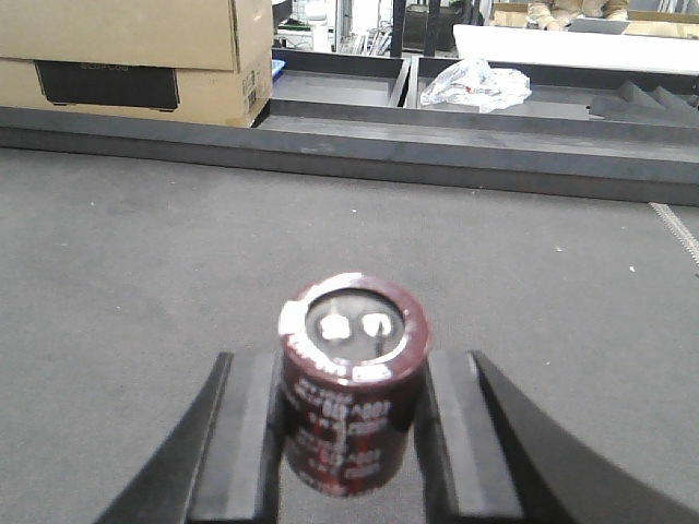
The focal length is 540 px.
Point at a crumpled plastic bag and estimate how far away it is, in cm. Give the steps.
Location: (475, 82)
Opposite edges: (432, 80), (531, 91)
Size in pixels = √((531 − 432)² + (91 − 80)²) = 100 px
True size ≈ 29.0 cm
Depth = focal length × true size ÷ size in pixels = 540 × 29.0 ÷ 100 = 156.6 cm
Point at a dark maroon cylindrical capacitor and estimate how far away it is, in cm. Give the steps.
Location: (352, 382)
Opposite edges: (283, 388), (423, 379)
Size in pixels = √((423 − 283)² + (388 − 379)²) = 140 px
True size ≈ 2.7 cm
Depth = focal length × true size ÷ size in pixels = 540 × 2.7 ÷ 140 = 10.4 cm
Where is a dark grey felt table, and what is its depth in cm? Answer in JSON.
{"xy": [164, 251], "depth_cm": 73.8}
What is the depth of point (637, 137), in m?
1.132
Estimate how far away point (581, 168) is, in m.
0.898
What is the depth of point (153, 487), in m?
0.077
